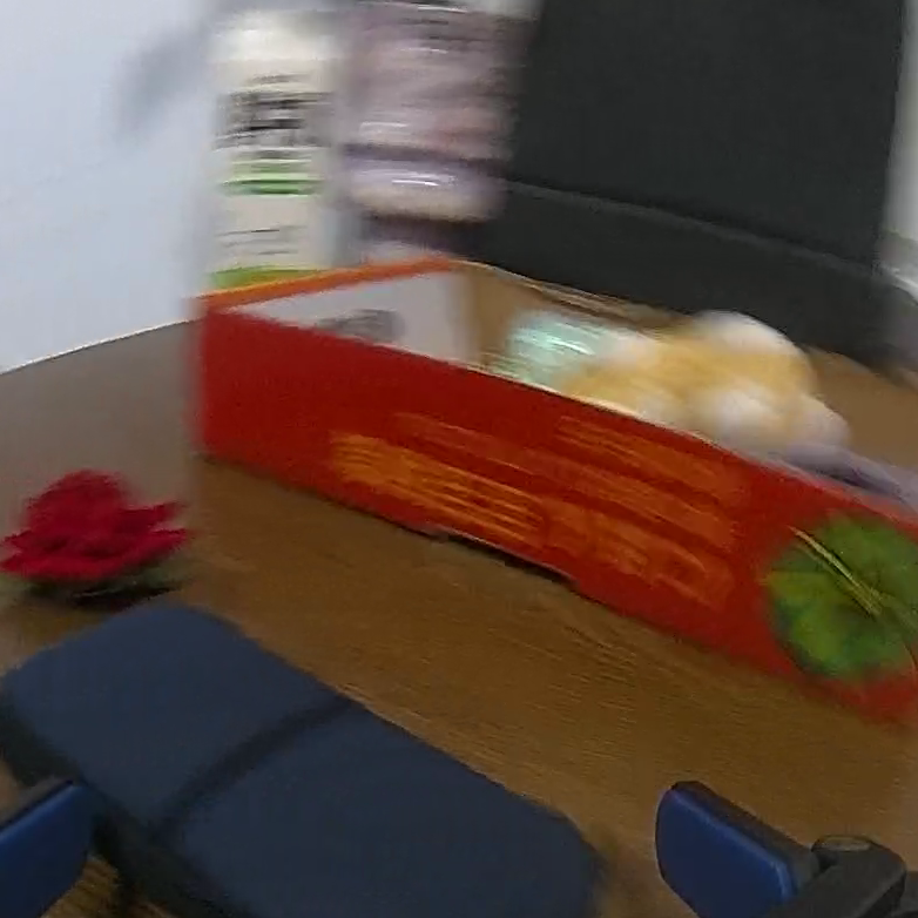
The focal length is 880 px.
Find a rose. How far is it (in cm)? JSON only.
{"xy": [82, 537], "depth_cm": 26.5}
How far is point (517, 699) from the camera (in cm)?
25.8
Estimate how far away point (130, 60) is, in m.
0.730
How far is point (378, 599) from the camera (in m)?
0.302
